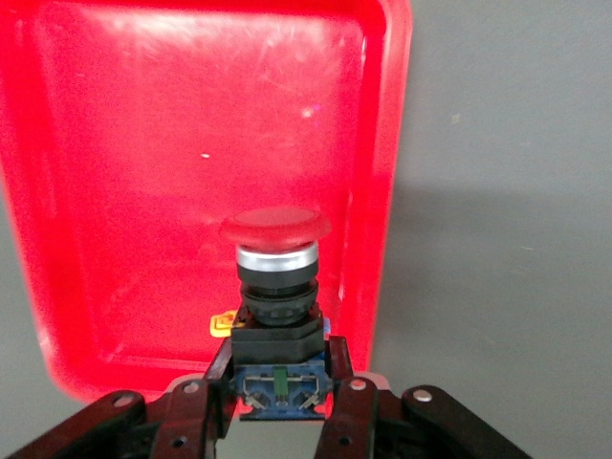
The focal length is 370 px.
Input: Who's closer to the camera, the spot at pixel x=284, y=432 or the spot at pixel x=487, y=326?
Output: spot at pixel x=487, y=326
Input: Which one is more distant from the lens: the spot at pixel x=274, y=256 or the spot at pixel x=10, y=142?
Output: spot at pixel x=10, y=142
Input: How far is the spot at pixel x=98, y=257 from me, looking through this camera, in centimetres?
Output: 30.4
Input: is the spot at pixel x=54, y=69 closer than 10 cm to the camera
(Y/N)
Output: N.
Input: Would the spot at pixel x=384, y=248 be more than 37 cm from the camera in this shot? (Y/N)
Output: N.
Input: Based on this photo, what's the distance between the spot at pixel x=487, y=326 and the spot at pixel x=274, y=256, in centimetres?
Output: 26.2
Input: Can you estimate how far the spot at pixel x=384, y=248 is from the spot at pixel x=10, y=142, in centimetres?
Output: 27.6
